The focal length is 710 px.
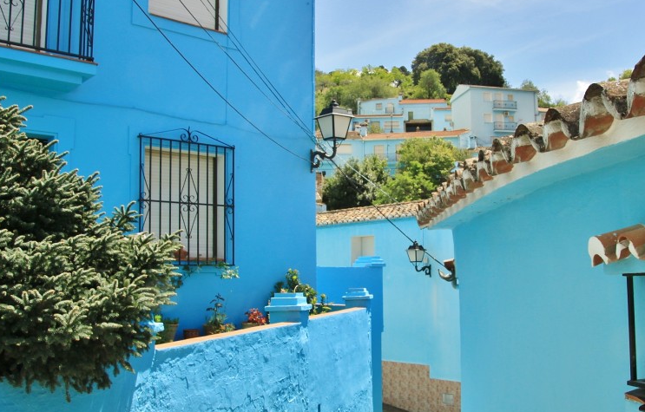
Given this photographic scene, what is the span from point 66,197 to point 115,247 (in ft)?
1.59

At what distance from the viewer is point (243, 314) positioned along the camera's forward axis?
912cm

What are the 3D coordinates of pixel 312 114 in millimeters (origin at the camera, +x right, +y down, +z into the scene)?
(-132, -1306, 10057)

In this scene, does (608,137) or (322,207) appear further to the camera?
(322,207)

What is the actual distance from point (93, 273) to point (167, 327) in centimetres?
308

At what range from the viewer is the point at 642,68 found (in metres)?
2.84

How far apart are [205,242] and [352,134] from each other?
51.3 m

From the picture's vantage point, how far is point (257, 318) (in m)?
8.81

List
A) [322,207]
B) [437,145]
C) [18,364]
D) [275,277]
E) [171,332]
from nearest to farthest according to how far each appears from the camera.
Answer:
[18,364] → [171,332] → [275,277] → [322,207] → [437,145]

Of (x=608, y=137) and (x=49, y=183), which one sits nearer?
(x=608, y=137)

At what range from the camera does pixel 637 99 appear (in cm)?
293

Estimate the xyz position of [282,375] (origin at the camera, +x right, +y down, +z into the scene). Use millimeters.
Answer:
(-423, 1805, 7563)

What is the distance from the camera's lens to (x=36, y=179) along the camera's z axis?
4.87 m

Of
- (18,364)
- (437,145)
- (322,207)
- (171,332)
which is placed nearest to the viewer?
(18,364)

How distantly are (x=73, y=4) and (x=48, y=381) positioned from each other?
4979 millimetres

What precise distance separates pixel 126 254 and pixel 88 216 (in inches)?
17.0

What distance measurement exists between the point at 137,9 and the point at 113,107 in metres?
1.26

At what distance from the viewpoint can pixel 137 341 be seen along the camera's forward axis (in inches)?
191

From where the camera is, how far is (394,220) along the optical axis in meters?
19.2

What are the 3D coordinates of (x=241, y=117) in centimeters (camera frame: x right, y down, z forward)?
(-106, -117, 939)

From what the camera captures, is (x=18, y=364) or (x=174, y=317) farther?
(x=174, y=317)

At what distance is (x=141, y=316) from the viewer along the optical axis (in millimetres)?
4826

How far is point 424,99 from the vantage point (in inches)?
3065
